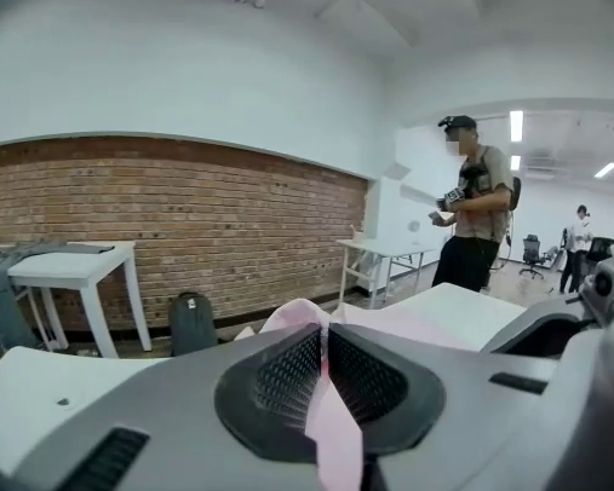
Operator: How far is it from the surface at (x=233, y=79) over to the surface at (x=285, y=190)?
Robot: The Euclidean distance from the surface at (x=233, y=79) to the surface at (x=285, y=190) measures 93.5 centimeters.
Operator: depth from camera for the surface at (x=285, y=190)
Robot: Looking through the camera, the surface at (x=285, y=190) is about 147.7 centimeters away.
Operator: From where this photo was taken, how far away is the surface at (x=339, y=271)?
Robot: The surface at (x=339, y=271) lies at roughly 200.3 centimeters from the camera.
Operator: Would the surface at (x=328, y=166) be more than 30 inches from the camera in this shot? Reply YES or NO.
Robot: YES.
